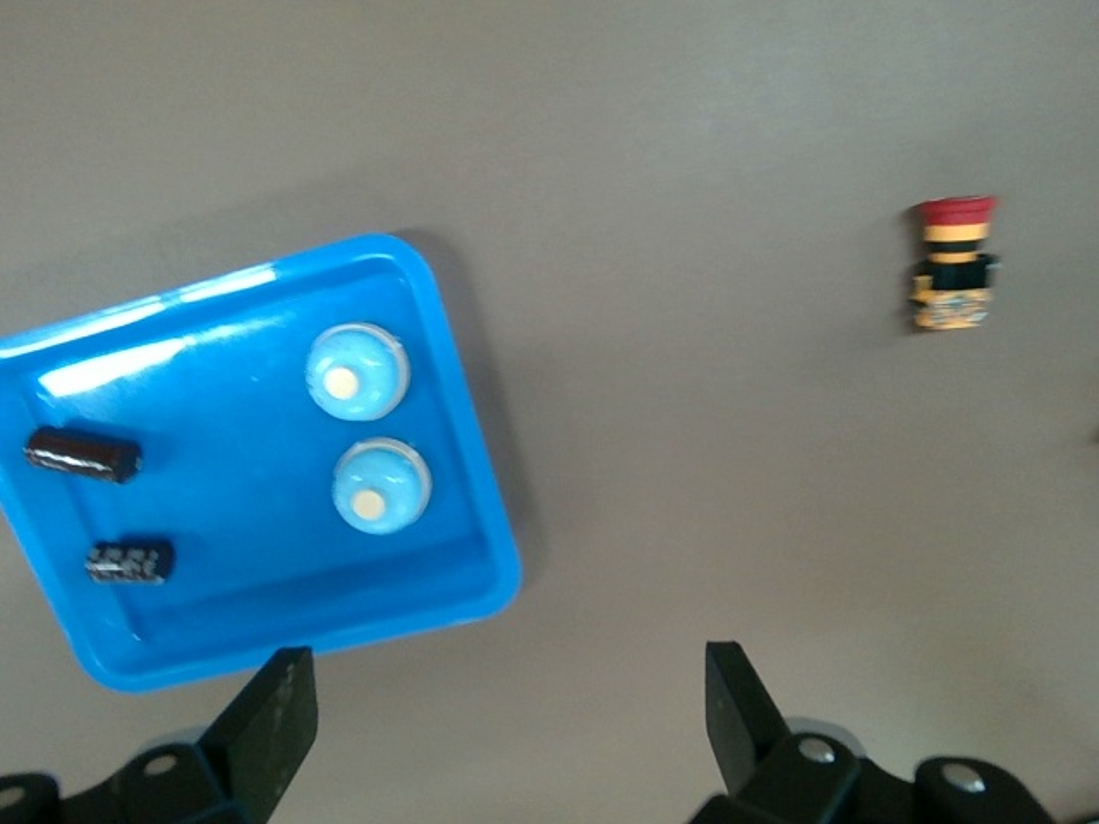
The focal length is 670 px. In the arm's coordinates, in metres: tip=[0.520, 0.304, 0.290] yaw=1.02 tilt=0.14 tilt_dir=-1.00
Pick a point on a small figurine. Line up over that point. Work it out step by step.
Small figurine: at (952, 296)
Where the gripper would land: (559, 398)
Offset right in the image ≈ 0.239 m
Offset up in the image ≈ 0.068 m
Image right, in the arm's axes = (cos(yaw), sin(yaw)) = (cos(1.02), sin(1.02)) = (0.523, 0.852)
Image up, in the arm's axes = (-sin(yaw), cos(yaw)) = (-0.852, 0.523)
Move = offset right × image right + offset up × image up = 0.239 × (0.523, 0.852) + 0.068 × (-0.852, 0.523) = (0.067, 0.239) m
Goal = tip + move = (0.520, 0.304) + (0.067, 0.239) = (0.587, 0.543) m
Length of the move = √(0.067² + 0.239²) = 0.248 m
Lined up already (within 0.02 m)? 0.248 ≥ 0.02, so no
